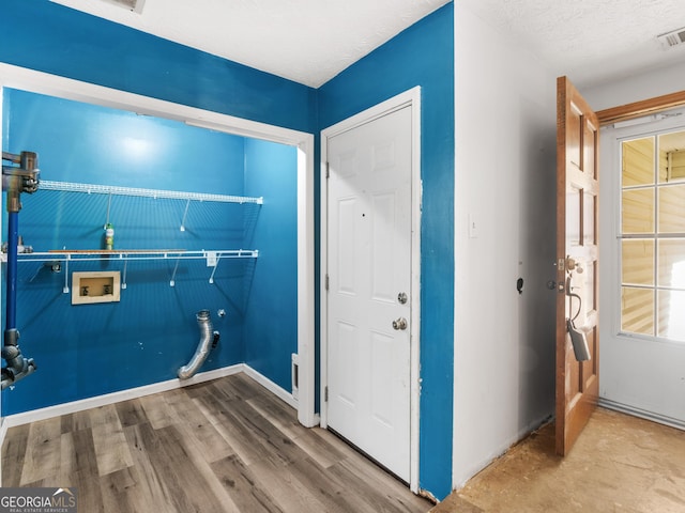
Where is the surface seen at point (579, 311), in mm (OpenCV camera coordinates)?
(1433, 333, 2131)

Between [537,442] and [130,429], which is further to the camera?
[130,429]

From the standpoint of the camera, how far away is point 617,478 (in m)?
1.82

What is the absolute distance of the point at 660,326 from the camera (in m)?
2.43

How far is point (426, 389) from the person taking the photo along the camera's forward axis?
72.4 inches

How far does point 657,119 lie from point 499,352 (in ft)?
6.56

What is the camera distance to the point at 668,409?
2367mm

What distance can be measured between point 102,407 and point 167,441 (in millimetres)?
925

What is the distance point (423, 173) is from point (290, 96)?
1232mm

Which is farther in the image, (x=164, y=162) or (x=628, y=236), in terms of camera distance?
(x=164, y=162)

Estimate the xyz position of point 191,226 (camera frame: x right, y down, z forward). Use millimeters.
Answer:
(-1444, -291, 3361)

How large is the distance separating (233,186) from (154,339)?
1639 mm

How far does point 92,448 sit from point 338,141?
2585mm

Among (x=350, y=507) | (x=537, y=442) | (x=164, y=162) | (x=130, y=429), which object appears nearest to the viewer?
(x=350, y=507)

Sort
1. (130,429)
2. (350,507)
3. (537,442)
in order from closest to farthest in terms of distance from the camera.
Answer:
1. (350,507)
2. (537,442)
3. (130,429)

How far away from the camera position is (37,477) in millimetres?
1998

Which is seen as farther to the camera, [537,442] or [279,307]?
[279,307]

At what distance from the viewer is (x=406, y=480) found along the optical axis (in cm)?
192

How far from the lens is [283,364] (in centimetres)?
307

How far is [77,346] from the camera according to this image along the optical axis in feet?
9.23

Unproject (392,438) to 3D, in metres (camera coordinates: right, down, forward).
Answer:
(0.28, 1.04, 2.02)

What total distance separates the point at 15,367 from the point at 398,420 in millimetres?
1889

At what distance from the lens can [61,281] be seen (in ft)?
9.02
